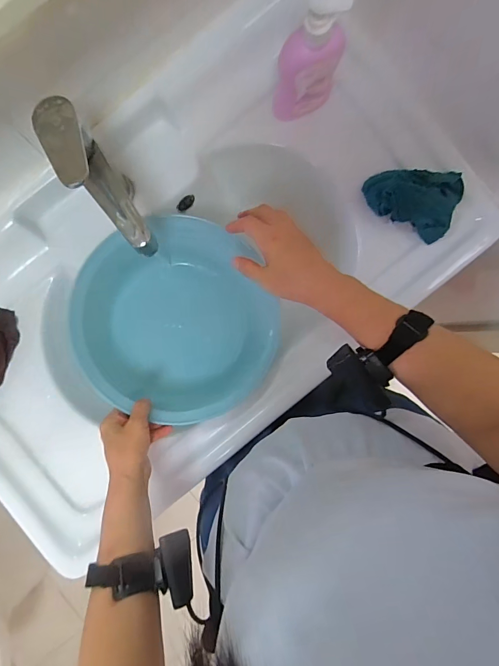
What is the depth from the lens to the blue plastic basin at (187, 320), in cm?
55.2
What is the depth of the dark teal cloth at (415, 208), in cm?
51.2
